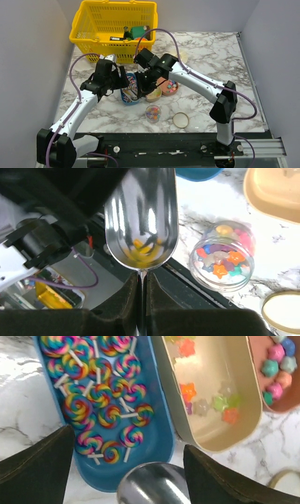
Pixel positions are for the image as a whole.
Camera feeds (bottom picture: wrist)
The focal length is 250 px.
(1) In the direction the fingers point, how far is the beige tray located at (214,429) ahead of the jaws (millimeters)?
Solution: 113
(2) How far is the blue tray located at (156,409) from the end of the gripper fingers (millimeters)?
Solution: 128
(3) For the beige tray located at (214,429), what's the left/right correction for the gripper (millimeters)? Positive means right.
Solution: +107
